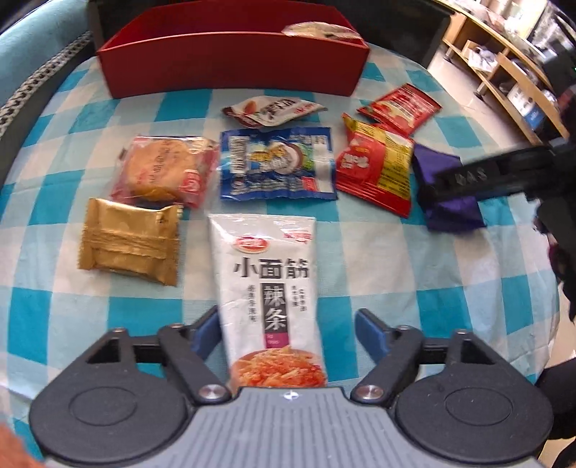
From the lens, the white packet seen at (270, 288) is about 15 centimeters away.
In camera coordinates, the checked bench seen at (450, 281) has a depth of 19 centimeters.
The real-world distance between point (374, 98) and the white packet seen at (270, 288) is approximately 26 centimeters.
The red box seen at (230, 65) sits 22 centimeters from the camera.
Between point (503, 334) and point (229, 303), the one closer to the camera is point (229, 303).
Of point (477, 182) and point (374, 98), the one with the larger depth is point (374, 98).
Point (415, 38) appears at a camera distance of 35 centimeters.
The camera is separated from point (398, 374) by 7 centimeters.
